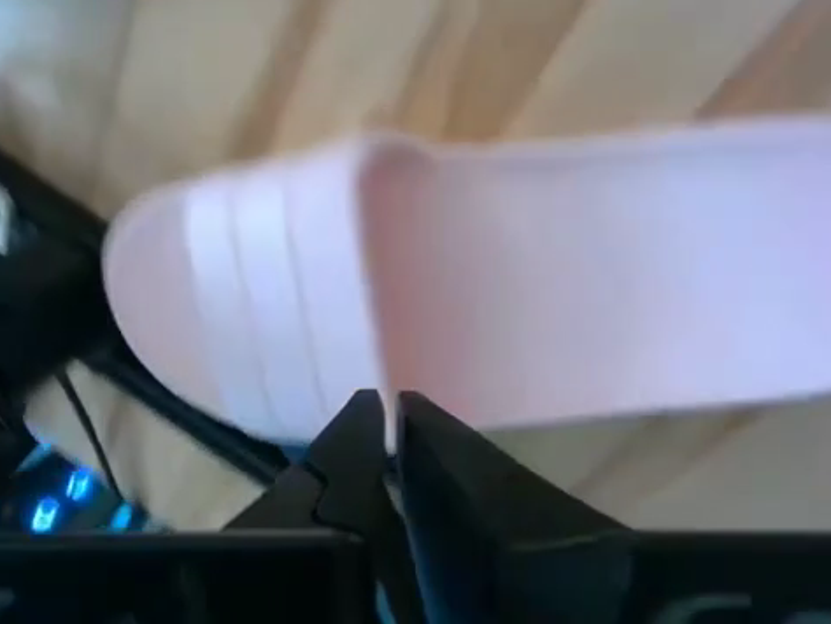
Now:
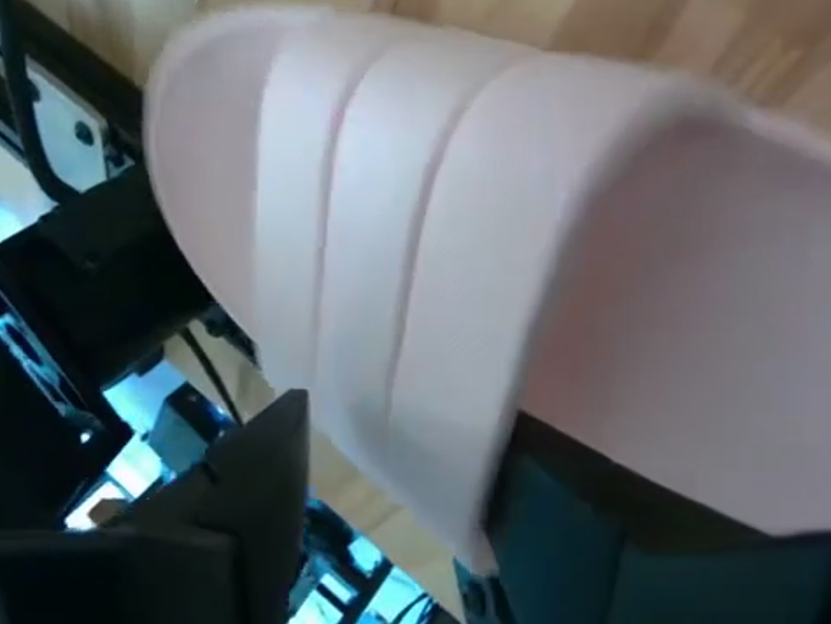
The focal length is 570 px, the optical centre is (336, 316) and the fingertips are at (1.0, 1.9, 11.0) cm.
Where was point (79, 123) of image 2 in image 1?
out of view
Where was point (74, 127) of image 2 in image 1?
out of view
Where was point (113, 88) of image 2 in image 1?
[15, 172]
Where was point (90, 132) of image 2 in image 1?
out of view
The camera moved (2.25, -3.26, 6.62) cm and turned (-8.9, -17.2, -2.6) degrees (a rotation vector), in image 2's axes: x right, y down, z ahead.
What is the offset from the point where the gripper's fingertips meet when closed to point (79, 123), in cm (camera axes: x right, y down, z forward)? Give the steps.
Same point in image 1: out of view, so can't triangulate
Estimated depth ~ 21.2 cm
Right of the camera = (x - centre x) * depth / focal length = (79 - 336) * 21.2 / 570 = -9.6 cm
Down from the camera = (y - centre y) * depth / focal length = (123 - 316) * 21.2 / 570 = -7.2 cm
Offset = (right, down, depth) - fingertips = (-9.6, -7.2, 21.2) - (1.0, 1.9, 11.0) = (-10.6, -9.1, 10.2) cm
Between the fingers? no
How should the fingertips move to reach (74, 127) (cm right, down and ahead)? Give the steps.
Same point in image 1: out of view, so can't triangulate
Estimated depth ~ 21.6 cm
Right of the camera = (x - centre x) * depth / focal length = (74 - 336) * 21.6 / 570 = -9.9 cm
Down from the camera = (y - centre y) * depth / focal length = (127 - 316) * 21.6 / 570 = -7.2 cm
Offset = (right, down, depth) - fingertips = (-9.9, -7.2, 21.6) - (1.0, 1.9, 11.0) = (-10.9, -9.1, 10.6) cm
Between the fingers? no
